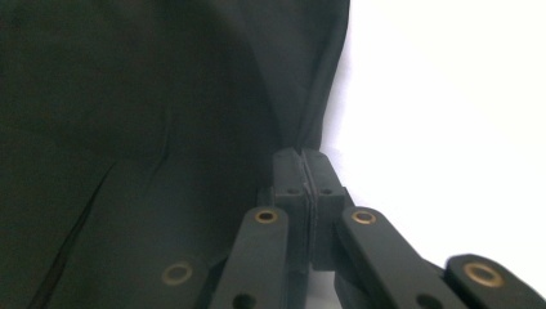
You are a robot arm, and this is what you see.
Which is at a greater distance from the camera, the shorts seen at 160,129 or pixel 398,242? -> The shorts seen at 160,129.
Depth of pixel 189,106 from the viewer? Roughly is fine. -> 173 mm.
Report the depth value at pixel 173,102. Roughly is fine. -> 175 mm.
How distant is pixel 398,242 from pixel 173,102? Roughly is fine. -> 154 mm.
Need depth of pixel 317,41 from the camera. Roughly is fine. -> 165 mm.
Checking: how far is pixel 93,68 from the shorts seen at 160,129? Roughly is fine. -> 63 mm.
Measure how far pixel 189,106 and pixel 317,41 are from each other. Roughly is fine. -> 86 mm.
